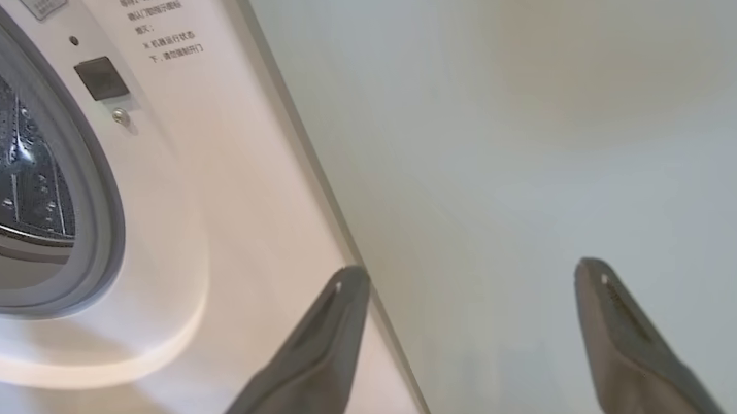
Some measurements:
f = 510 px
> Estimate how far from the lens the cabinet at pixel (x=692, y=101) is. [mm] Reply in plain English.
Somewhere near 214 millimetres.
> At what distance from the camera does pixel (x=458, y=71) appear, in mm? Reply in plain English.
The depth is 234 millimetres.
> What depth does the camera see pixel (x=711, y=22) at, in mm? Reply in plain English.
Close to 192 millimetres.
